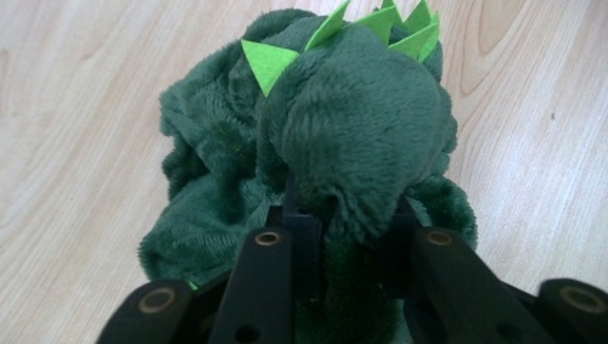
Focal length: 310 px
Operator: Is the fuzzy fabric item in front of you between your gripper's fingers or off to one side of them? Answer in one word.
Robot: Between
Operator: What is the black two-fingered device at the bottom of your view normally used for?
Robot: It is normally used for gripping and picking up objects.
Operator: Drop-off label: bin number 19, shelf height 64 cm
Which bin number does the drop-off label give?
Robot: The label gives bin number 19.
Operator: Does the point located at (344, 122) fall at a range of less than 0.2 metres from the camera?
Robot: yes
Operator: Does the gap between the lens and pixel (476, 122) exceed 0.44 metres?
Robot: no
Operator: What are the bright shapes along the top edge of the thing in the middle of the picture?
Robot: Light green felt-like spikes
